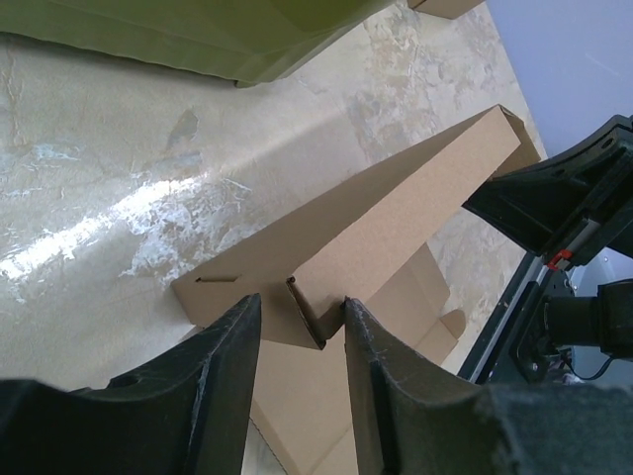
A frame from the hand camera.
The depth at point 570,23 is 55 cm.
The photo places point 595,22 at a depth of 54 cm.
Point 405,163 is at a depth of 23 cm.
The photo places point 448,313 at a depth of 41 cm.
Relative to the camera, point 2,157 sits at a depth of 19 cm.
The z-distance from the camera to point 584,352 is 58 cm.
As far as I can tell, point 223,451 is 9 cm from the camera.
